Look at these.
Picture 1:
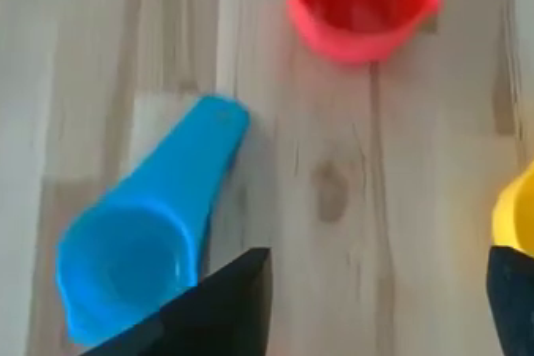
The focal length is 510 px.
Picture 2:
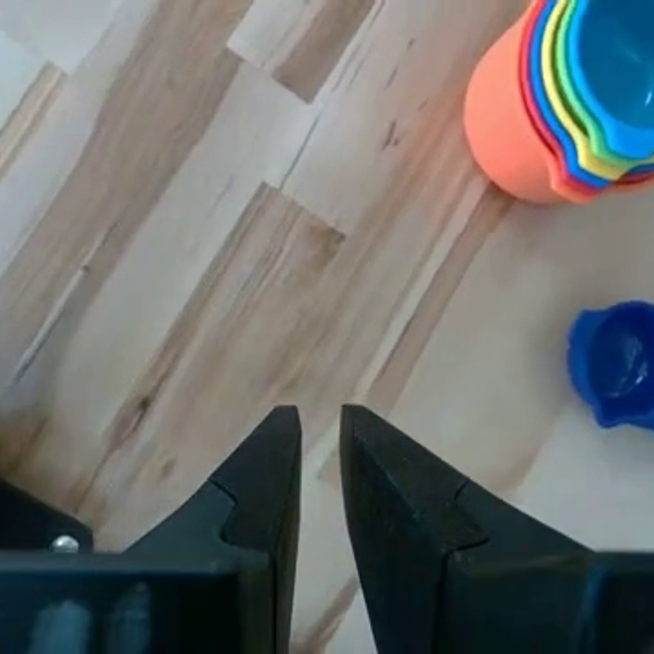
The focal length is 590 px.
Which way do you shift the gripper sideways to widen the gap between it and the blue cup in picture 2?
Left
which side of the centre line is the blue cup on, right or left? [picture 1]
Left
